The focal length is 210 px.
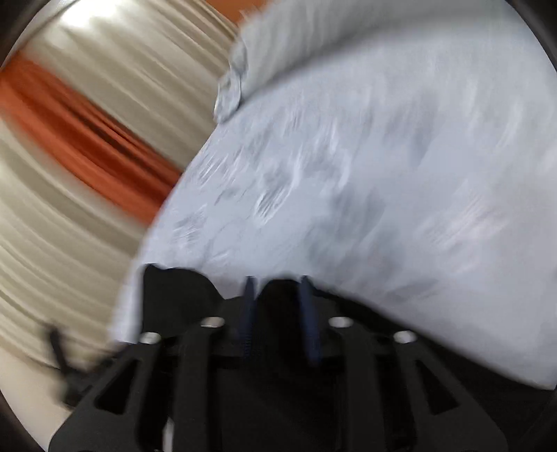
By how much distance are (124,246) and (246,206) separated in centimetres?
114.1

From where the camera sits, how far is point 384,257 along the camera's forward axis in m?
0.14

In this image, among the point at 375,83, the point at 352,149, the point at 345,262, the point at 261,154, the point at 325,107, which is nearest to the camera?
the point at 345,262

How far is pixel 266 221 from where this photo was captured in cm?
25.7

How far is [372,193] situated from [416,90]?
17.4 centimetres

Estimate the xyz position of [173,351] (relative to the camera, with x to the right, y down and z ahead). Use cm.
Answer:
(-4.0, 4.8, 6.5)

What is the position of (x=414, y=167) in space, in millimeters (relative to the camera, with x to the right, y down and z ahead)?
(120, -51, 155)

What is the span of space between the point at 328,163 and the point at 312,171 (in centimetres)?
2.1

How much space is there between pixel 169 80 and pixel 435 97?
158.9 centimetres

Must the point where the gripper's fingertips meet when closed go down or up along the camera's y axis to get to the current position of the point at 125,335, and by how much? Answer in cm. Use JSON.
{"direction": "down", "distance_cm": 27.6}

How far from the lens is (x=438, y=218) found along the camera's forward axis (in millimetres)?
123

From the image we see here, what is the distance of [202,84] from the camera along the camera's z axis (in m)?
1.27

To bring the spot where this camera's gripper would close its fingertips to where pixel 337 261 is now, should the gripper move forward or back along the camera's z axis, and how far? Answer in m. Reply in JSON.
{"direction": "forward", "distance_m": 0.038}

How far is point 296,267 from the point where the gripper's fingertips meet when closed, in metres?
0.07

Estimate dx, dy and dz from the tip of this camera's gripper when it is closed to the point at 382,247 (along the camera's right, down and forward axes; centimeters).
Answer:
(7.7, -2.0, 1.7)

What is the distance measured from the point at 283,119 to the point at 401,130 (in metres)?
0.26

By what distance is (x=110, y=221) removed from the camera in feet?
3.19

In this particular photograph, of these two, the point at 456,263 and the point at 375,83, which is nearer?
the point at 456,263

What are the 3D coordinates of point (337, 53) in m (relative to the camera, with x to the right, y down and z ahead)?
(0.166, -0.476, 0.432)

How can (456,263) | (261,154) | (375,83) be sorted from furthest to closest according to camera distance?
(261,154)
(375,83)
(456,263)

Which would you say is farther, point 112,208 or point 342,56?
point 112,208

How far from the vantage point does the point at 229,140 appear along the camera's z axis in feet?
1.77

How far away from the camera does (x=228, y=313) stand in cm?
8.7

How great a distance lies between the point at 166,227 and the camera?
1.780 feet

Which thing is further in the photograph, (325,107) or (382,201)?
(325,107)

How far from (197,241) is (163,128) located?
1205 mm

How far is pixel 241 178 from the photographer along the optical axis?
364mm
